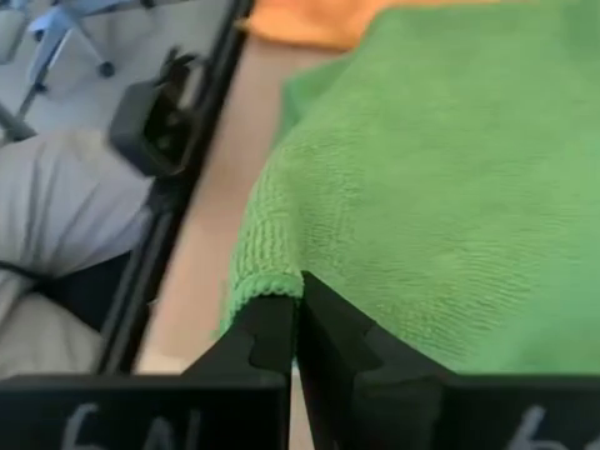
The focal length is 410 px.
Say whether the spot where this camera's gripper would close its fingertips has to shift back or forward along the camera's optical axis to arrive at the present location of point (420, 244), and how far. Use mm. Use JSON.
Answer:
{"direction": "forward", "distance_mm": 78}

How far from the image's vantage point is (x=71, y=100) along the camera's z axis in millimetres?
1754

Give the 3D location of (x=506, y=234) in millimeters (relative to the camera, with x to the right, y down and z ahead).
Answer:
(89, 4, 185)

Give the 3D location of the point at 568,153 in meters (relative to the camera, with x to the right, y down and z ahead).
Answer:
(0.121, -0.033, 0.197)

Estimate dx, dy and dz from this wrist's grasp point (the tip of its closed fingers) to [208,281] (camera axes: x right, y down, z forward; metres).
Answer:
(-0.054, 0.015, 0.126)

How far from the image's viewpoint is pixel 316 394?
0.271 feet

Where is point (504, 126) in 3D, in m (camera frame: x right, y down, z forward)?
(0.098, -0.048, 0.208)

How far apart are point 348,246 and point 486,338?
0.216 ft

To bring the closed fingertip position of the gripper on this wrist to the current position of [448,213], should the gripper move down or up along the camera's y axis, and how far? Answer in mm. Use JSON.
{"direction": "up", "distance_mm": 24}

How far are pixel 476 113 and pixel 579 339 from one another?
4.38 inches

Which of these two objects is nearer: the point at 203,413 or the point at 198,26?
the point at 203,413

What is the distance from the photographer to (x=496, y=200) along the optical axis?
0.633 ft

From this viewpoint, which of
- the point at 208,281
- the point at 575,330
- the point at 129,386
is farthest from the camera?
the point at 208,281

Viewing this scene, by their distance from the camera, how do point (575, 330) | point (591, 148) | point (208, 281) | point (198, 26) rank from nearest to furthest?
point (575, 330)
point (591, 148)
point (208, 281)
point (198, 26)

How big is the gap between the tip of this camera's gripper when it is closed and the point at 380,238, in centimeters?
8.8

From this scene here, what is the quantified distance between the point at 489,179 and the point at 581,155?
4.0cm

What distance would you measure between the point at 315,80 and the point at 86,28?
7.248 ft

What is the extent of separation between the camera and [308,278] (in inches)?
3.90

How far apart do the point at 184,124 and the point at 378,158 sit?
0.418ft

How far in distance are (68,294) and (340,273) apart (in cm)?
53.1

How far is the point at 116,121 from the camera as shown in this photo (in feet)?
0.739

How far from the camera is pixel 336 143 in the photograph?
0.198m

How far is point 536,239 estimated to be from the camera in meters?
0.182

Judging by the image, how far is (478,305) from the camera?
0.571 ft

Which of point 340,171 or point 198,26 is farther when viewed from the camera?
point 198,26

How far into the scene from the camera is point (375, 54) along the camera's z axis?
23.0 cm

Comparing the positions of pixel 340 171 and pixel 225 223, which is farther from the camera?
pixel 225 223
